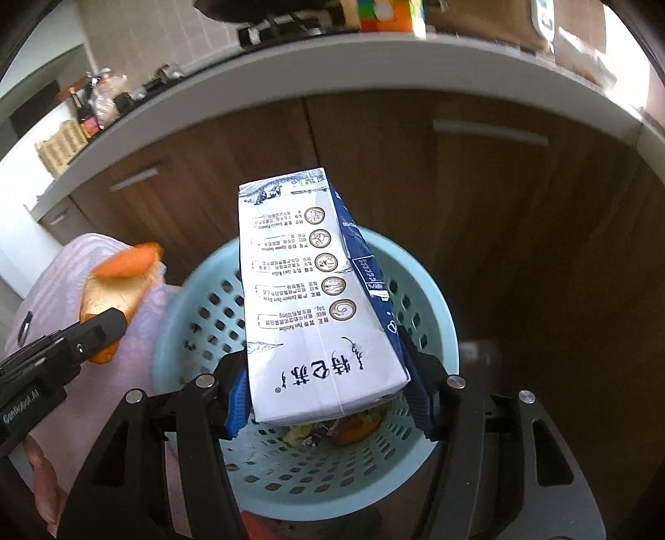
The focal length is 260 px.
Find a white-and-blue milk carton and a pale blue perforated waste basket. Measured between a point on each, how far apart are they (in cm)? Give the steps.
White-and-blue milk carton: pixel (308, 291), depth ≈ 10.3 cm
Pale blue perforated waste basket: pixel (432, 299), depth ≈ 18.9 cm
Gap in the image plane ≈ 8.9 cm
Depth gap = 18.9 - 10.3 = 8.6 cm
Distance = sqrt(gap in the image plane^2 + depth gap^2) = sqrt(8.9^2 + 8.6^2) = 12.4 cm
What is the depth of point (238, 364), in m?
0.08
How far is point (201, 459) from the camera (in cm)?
4.2
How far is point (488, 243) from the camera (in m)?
0.35
